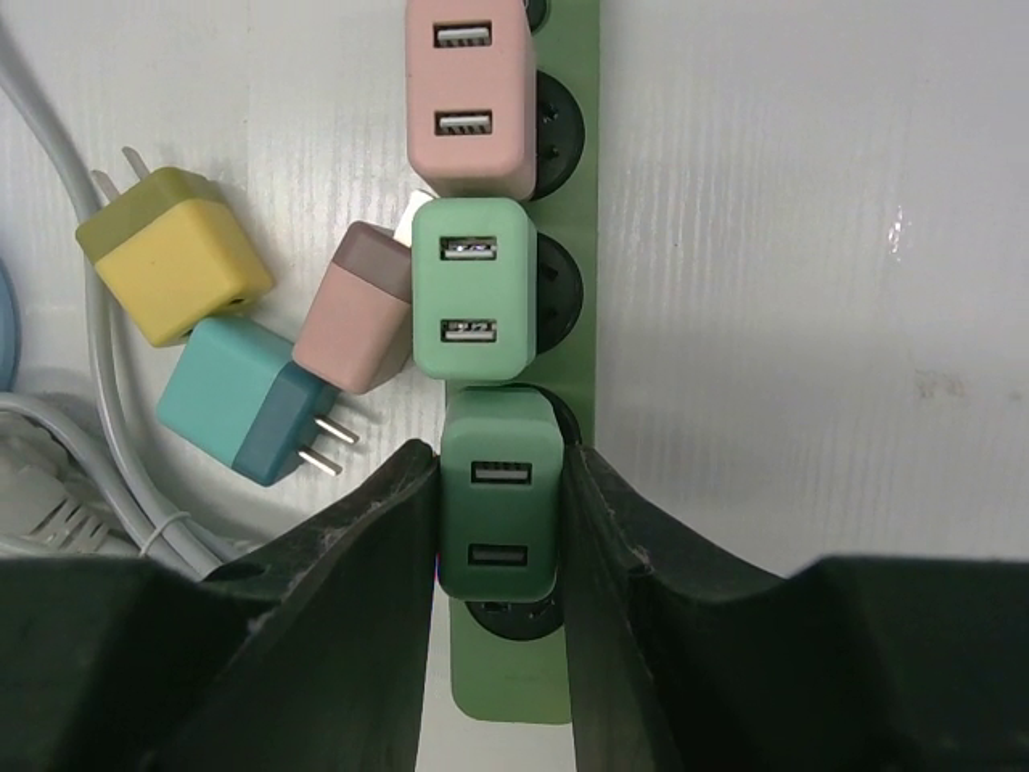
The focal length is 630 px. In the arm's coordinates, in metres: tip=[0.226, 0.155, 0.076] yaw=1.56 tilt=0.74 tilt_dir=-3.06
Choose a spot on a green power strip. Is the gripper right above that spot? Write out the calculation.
Green power strip: pixel (505, 679)
Going straight down, the gripper lands at: (499, 460)
Gap right in the image ≈ -0.001 m
Gap up in the image ≈ -0.083 m
Image right, in the arm's axes = (cos(yaw), sin(yaw)) = (cos(1.56), sin(1.56)) = (0.011, 1.000)
Image up, in the arm's axes = (-sin(yaw), cos(yaw)) = (-1.000, 0.011)
Move = gap right × image right + gap up × image up = -0.001 × (0.011, 1.000) + (-0.083) × (-1.000, 0.011) = (0.083, -0.002) m
New position = tip + move = (0.226, 0.155) + (0.083, -0.002) = (0.309, 0.153) m
Length of the move = √(0.083² + (-0.002)²) = 0.083 m
Lined up (within 0.02 m)? 0.083 ≥ 0.02, so no
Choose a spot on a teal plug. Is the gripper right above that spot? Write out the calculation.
Teal plug: pixel (473, 250)
Going straight down, the gripper lands at: (499, 460)
Gap right in the image ≈ -0.006 m
Gap up in the image ≈ 0.048 m
Image right, in the arm's axes = (cos(yaw), sin(yaw)) = (cos(1.56), sin(1.56)) = (0.011, 1.000)
Image up, in the arm's axes = (-sin(yaw), cos(yaw)) = (-1.000, 0.011)
Move = gap right × image right + gap up × image up = -0.006 × (0.011, 1.000) + 0.048 × (-1.000, 0.011) = (-0.048, -0.005) m
New position = tip + move = (0.226, 0.155) + (-0.048, -0.005) = (0.178, 0.150) m
Length of the move = √((-0.048)² + (-0.005)²) = 0.048 m
Lined up (within 0.02 m)? 0.048 ≥ 0.02, so no
